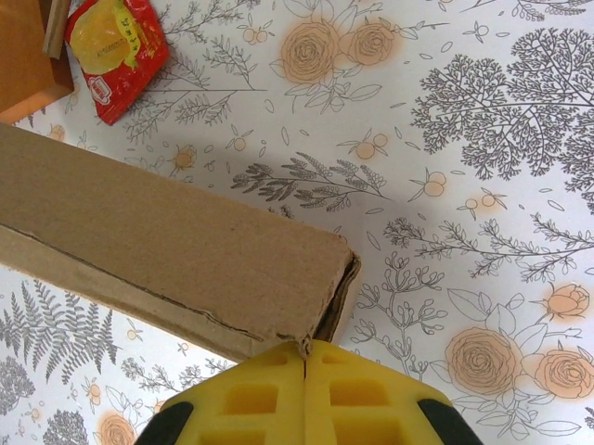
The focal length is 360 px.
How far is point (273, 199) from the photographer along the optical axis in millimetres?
250

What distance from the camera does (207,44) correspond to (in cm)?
26.6

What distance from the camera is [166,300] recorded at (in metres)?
0.10

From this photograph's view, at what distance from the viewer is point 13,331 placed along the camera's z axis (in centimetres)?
34.2

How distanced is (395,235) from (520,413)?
120 millimetres

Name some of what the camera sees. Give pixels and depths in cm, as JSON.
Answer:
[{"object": "paper box", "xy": [159, 233], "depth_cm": 11.0}]

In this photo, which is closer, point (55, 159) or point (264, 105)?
point (55, 159)

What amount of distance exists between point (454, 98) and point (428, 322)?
133mm

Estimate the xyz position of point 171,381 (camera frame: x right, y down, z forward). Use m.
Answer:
(-0.100, 0.124, 0.281)

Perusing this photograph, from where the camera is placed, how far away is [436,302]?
0.21 meters

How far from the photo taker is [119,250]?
106 millimetres

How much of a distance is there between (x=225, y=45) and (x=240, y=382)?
25.2cm

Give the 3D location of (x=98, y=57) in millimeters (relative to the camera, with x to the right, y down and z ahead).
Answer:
(-156, -127, 278)

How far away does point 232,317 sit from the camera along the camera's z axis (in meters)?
0.09

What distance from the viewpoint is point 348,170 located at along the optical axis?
0.762 feet

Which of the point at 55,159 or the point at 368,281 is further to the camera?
the point at 368,281

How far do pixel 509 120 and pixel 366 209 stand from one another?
0.09 metres

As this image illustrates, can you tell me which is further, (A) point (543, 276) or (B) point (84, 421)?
(B) point (84, 421)
